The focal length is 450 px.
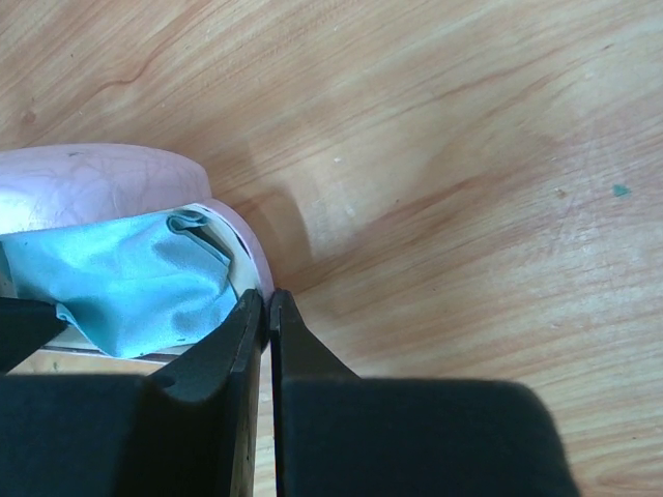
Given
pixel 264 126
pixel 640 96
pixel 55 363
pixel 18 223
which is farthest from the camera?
pixel 55 363

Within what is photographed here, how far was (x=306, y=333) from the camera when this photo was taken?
0.340 feet

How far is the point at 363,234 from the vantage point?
5.59 inches

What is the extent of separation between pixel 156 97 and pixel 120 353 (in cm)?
9.6

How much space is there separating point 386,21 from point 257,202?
2.68 inches

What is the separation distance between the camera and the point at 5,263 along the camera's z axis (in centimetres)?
17.2

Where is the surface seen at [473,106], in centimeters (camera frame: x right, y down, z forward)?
(3.9, -3.9, 12.5)

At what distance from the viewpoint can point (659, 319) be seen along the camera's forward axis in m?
0.122

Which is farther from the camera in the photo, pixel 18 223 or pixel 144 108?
pixel 144 108

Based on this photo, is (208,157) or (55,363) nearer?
(208,157)

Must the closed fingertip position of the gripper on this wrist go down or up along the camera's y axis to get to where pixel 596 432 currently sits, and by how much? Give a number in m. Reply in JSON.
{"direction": "down", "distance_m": 0.033}

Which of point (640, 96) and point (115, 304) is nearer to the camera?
point (640, 96)

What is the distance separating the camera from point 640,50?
0.112 metres

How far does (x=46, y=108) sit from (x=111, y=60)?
0.134ft

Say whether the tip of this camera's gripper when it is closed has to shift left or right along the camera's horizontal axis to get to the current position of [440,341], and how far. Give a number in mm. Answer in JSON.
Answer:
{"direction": "right", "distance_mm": 54}

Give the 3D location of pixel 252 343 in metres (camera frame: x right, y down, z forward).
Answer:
(-0.018, 0.021, 0.098)

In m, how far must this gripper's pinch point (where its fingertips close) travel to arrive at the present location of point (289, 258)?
0.017

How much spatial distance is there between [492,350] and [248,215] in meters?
0.089

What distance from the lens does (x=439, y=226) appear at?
0.441ft

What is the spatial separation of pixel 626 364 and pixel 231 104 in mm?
139

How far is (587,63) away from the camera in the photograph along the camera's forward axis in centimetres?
11.6

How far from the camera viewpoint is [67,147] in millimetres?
103

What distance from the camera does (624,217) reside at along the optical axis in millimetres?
120

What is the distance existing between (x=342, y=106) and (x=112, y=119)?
3.63 inches

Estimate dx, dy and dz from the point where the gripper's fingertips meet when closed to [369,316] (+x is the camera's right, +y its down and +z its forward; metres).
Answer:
(0.033, 0.003, -0.001)

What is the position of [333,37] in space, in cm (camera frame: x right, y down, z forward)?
(0.0, -6.3, 13.3)

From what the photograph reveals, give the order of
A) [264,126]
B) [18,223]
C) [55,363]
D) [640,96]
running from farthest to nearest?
1. [55,363]
2. [264,126]
3. [640,96]
4. [18,223]
